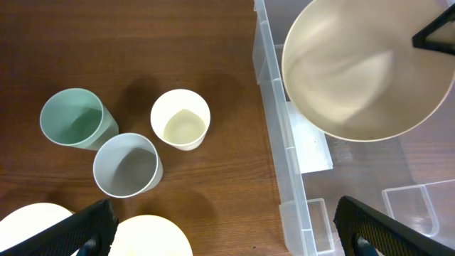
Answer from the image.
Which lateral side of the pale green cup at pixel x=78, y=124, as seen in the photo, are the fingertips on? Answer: right
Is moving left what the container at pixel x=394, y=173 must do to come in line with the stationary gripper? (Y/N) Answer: Y
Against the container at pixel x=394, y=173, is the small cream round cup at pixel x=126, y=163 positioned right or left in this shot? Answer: left
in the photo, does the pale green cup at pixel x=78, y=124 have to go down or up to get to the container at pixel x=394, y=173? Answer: down
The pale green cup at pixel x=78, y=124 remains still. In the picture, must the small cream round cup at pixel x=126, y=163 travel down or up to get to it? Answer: up
